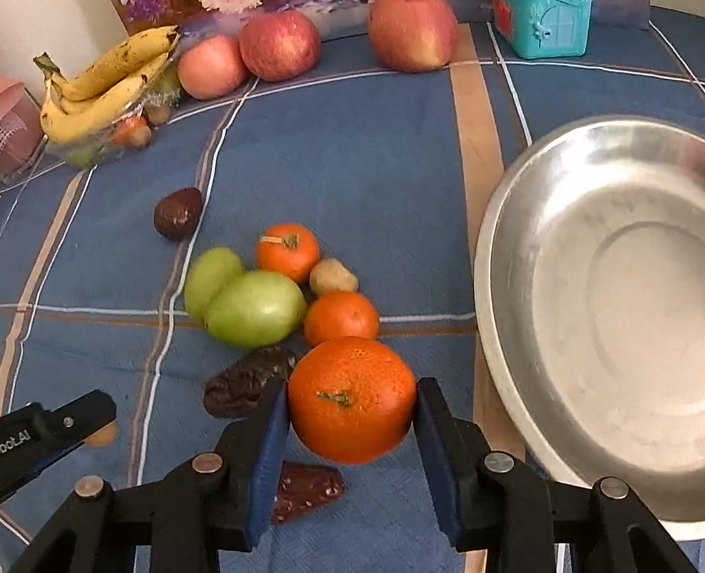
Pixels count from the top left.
Is the spot at pixel (57,270) nearer to the camera than the spot at pixel (226,273), or the other way round?
The spot at pixel (226,273)
how far the spot at pixel (226,273) from the spot at pixel (321,288)
I need it in centimetres. Roughly is fine.
5cm
Tell me how far into the scene the spot at pixel (301,553) sits, measured from the camera. I need it in centimetres. Roughly is fine.
16cm
Depth reading at the spot at pixel (605,290) in centimetres? Roughly is fine.
18cm
Which has the larger depth value, the spot at pixel (284,68) or the spot at pixel (643,239)?
The spot at pixel (284,68)
Compute the depth of the spot at pixel (321,288) in camera coordinates. I need it in centimetres. Roughly is fine.
20cm
What's the spatial distance between the spot at pixel (57,270) and the spot at pixel (643,239) in centimetres? Roughly is fine.
47cm
